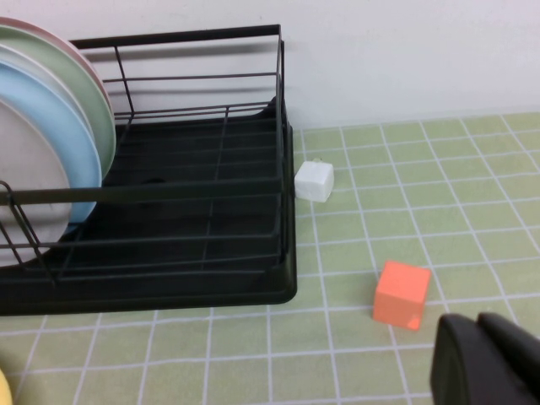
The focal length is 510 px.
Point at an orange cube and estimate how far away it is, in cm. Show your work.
Location: (402, 294)
Edge pixels: (394, 326), (407, 265)
Apparent span = √((407 - 394)² + (326 - 265)²) = 62 px
Actual span ≈ 5.3 cm
Depth = focal length · actual span / apparent span = 510 · 5.3 / 62 = 43.6 cm
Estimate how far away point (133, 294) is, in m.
0.466
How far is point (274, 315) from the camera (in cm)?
45.5
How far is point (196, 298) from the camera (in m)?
0.460
